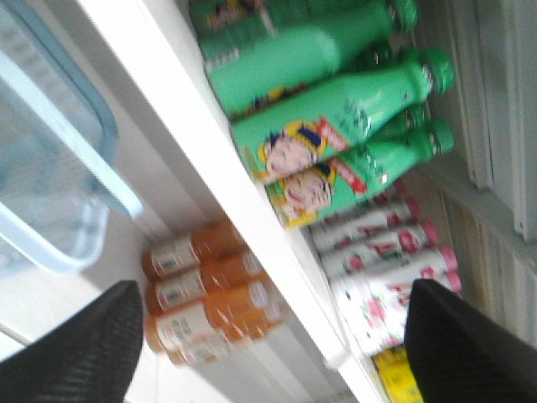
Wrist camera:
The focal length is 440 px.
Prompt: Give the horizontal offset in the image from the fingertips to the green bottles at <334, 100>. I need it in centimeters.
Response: 5.6 cm to the right.

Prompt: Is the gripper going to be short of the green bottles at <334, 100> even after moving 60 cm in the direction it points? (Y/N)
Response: N.

